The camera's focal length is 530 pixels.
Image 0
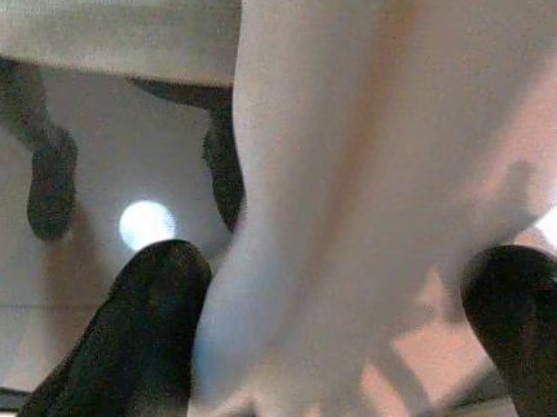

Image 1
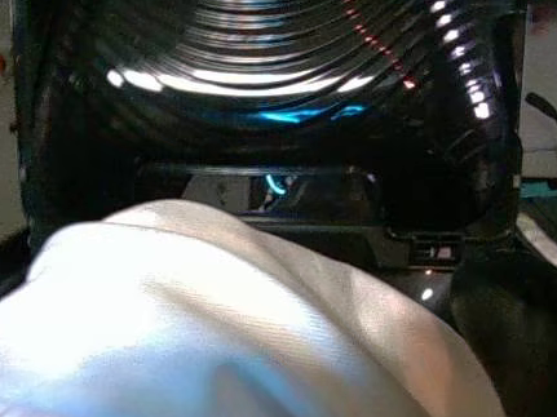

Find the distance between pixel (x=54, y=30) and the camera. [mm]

497 mm

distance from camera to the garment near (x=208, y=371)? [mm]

77 mm

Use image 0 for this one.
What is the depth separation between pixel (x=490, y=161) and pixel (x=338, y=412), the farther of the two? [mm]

35 mm

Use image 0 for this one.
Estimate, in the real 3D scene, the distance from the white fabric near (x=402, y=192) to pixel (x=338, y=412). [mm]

60 mm

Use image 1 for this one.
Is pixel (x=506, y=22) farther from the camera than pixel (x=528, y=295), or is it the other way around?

Pixel (x=506, y=22)

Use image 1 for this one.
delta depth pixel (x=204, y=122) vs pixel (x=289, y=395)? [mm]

396 mm

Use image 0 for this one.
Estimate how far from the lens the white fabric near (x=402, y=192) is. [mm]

81 mm

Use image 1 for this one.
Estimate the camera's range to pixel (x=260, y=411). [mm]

77 mm

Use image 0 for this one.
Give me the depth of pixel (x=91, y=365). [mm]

64 mm

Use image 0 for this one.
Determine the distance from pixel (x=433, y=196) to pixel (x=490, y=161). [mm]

10 mm

